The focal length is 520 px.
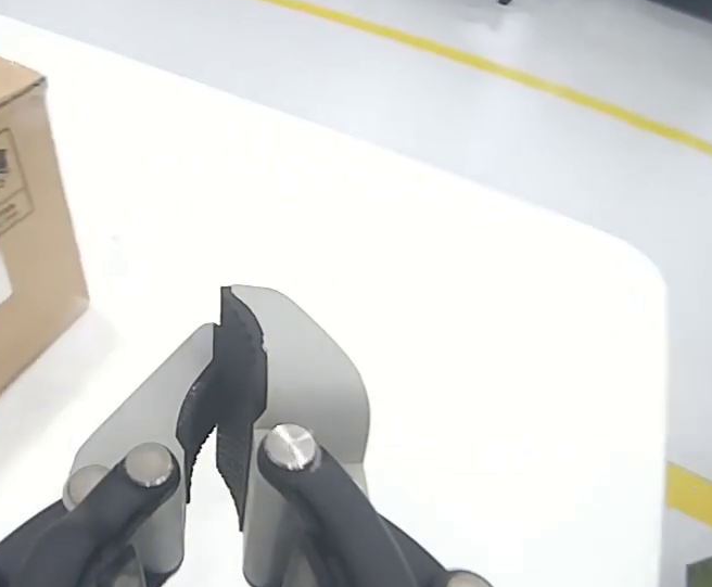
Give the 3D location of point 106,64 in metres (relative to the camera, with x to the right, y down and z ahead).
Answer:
(-0.261, -0.245, 0.517)

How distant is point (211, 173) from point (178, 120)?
8.1 cm

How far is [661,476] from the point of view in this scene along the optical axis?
36.4 centimetres

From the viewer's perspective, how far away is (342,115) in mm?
1736

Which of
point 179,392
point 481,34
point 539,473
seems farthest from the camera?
point 481,34

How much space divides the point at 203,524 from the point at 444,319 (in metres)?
0.225

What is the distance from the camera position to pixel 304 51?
195.6 cm

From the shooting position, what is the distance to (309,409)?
0.098 meters

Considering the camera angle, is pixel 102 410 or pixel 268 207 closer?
pixel 102 410

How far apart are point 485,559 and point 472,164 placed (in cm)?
155.3

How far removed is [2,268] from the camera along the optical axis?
23.3 cm

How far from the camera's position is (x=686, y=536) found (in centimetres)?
108.6

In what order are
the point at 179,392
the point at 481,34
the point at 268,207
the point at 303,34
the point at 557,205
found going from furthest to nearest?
the point at 481,34 → the point at 303,34 → the point at 557,205 → the point at 268,207 → the point at 179,392

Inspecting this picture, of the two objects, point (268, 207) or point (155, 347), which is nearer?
point (155, 347)

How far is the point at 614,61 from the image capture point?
248.6 centimetres

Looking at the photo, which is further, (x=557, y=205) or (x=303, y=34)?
(x=303, y=34)

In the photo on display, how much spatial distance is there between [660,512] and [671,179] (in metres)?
1.876

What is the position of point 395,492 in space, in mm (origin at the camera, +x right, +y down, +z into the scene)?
(21, 114, 306)

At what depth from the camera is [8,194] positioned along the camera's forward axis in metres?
0.218

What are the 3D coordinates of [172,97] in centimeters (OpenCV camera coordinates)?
(-18.3, -19.7, 50.4)

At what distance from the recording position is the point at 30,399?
0.276 metres

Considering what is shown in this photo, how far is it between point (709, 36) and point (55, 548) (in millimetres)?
3670

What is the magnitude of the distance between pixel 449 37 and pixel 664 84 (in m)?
0.915
